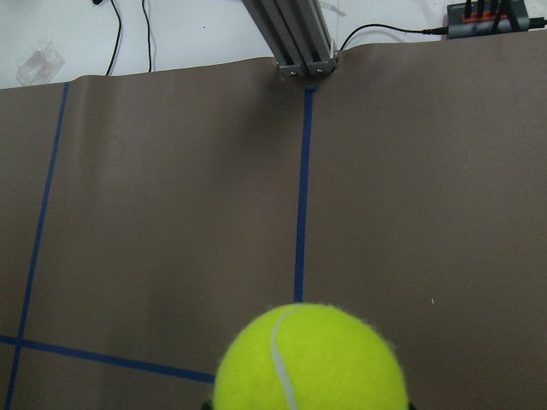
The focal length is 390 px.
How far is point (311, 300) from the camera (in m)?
0.432
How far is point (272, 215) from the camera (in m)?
0.467
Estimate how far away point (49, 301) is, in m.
0.549
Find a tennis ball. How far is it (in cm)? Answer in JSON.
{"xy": [304, 356], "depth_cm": 12.6}
